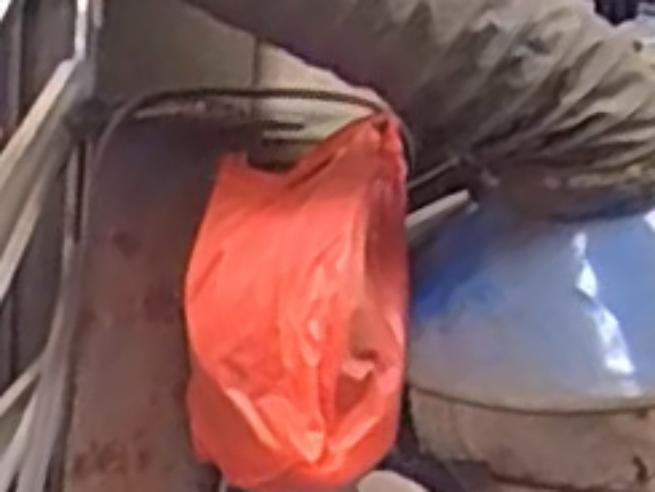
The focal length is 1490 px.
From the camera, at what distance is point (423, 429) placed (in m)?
1.438

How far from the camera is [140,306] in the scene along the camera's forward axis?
1360mm

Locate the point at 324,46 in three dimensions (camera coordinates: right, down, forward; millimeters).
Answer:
(-2, -163, 1225)

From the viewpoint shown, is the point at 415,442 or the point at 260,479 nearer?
the point at 260,479

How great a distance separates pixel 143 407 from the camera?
1.373 metres

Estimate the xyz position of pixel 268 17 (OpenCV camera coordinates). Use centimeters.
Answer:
(-4.8, -18.7, 123.1)

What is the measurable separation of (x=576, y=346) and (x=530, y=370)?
0.309ft

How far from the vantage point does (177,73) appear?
53.39 inches

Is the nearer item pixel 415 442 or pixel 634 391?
pixel 634 391

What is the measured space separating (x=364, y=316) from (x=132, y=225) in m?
0.246

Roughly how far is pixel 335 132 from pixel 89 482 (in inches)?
15.63

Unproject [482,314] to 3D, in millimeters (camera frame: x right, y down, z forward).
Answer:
(133, 58, 1276)

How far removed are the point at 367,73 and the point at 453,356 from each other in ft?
0.833

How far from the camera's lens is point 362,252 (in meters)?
1.261

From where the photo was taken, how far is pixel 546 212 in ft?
4.287

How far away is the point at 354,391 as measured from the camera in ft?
3.972

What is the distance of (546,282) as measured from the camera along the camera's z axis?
52.13 inches

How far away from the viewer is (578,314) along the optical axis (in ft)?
4.333

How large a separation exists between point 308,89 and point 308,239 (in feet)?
0.781

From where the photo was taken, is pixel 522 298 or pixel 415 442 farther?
pixel 415 442

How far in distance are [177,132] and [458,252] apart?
0.925 ft
